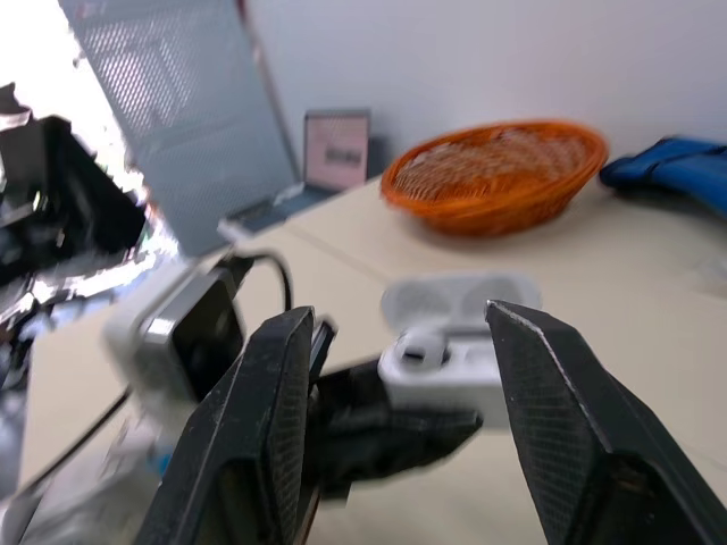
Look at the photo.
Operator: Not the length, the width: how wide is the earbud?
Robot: 1.8 cm
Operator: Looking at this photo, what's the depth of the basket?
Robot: 62.7 cm
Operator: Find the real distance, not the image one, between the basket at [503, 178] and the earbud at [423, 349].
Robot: 53.7 cm
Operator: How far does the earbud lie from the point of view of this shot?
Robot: 14.7 cm
